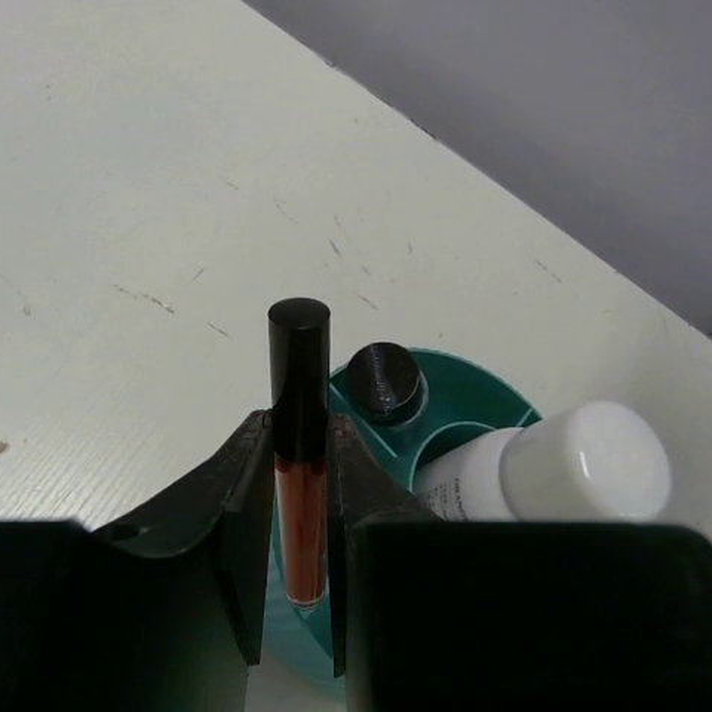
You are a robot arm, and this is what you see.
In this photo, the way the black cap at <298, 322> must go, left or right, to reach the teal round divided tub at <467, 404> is right.
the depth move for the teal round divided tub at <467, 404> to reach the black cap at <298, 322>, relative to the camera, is closer
